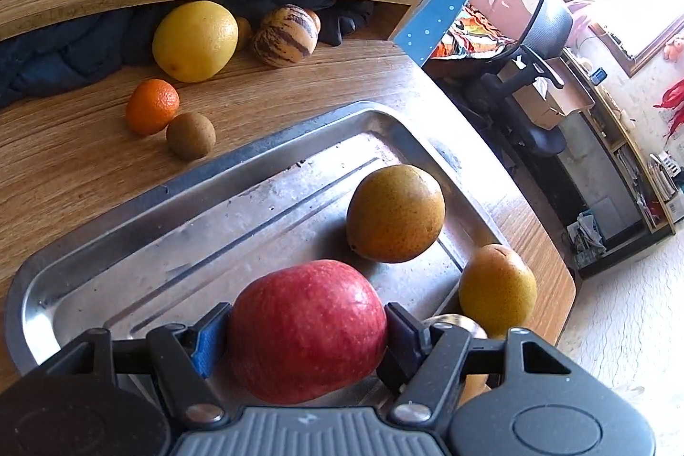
width of the red apple (inches): 2.3
closest between the red apple and the tangerine: red apple
the yellow citrus seen at (195, 38) / the steel tray seen at (191, 179) distance (inches): 3.7
the steel tray distance from viewpoint (inches): 7.0
range to the kiwi (inches): 7.2
